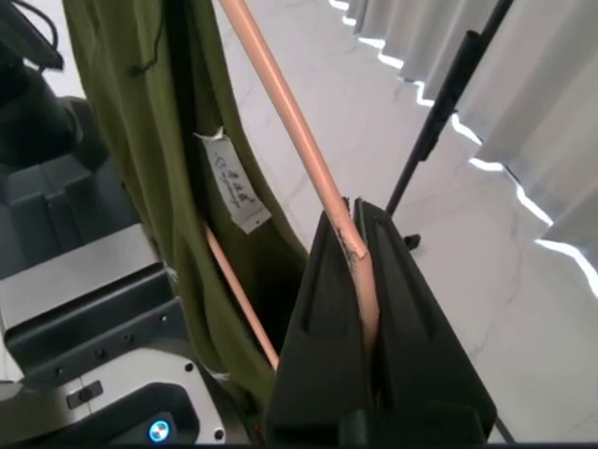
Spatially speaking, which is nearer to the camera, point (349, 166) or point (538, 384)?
point (538, 384)

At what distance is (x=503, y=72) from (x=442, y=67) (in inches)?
10.84

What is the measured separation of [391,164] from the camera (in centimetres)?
150.1

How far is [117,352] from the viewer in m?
0.370

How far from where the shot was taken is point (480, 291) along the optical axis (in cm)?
123.7

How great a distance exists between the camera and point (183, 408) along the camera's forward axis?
347mm

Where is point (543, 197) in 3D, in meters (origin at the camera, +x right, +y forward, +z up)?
(0.877, 1.391, 0.096)

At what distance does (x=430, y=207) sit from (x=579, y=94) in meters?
0.568

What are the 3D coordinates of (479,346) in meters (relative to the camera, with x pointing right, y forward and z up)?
(0.521, 1.133, -0.351)

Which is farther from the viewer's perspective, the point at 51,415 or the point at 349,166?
the point at 349,166

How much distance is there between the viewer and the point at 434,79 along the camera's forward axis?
166.0 cm

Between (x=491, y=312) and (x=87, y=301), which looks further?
(x=491, y=312)

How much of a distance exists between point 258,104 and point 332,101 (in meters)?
0.305

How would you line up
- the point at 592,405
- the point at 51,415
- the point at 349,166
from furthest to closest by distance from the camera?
the point at 349,166 → the point at 592,405 → the point at 51,415

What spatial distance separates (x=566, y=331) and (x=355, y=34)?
157.4cm

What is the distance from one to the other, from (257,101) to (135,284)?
4.333ft

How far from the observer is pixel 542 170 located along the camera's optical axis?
136.8cm

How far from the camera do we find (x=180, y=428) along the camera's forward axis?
1.158 feet

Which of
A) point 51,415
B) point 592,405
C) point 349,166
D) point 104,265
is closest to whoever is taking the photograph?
point 51,415

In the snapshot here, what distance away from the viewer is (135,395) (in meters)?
0.343

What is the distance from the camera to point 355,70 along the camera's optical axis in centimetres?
180.0

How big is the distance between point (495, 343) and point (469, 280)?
0.207m

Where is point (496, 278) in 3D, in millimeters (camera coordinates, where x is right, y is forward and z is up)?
(641, 1272, -176)
